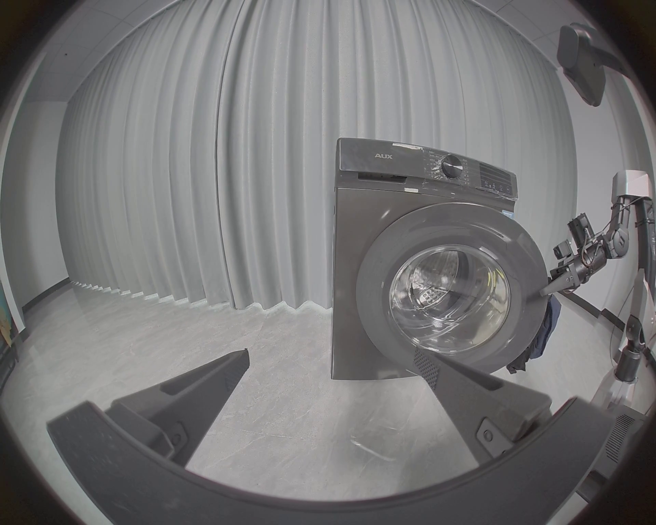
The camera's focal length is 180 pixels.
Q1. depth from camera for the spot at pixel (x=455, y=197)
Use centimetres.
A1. Approximately 39.5 cm.

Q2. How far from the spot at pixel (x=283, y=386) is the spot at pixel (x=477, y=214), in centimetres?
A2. They're about 89.3 cm apart.

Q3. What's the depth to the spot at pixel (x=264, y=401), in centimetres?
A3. Looks like 54.5 cm.

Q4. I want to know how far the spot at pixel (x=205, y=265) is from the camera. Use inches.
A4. That's 39.0 in.

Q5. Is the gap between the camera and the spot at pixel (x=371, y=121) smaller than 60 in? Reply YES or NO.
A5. YES

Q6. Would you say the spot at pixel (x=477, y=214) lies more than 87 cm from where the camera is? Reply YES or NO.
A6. NO

